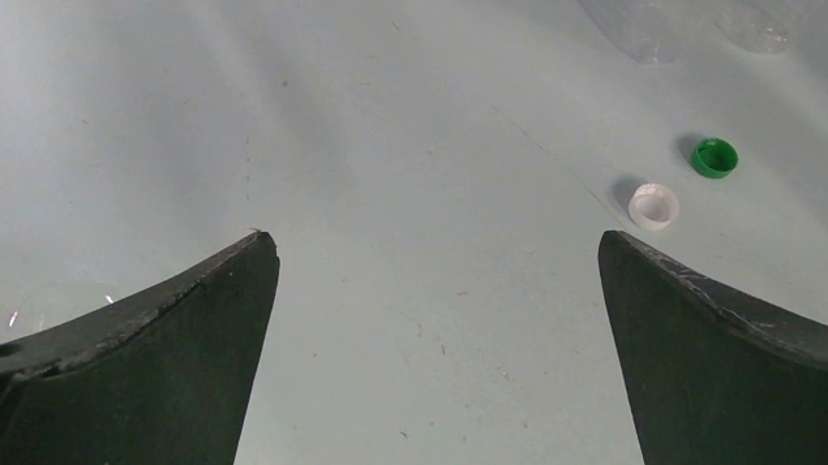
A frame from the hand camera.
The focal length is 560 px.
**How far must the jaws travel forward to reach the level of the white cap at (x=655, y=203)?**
About 0.152 m.

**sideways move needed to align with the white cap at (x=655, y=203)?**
Close to 0.152 m right.

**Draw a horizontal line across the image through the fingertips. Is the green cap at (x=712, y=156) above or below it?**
In the image, the green cap at (x=712, y=156) is above the fingertips.

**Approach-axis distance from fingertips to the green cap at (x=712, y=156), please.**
0.193 m ahead.

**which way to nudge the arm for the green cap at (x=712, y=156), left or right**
For the green cap at (x=712, y=156), it's right.

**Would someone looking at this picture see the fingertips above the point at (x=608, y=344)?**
Yes.

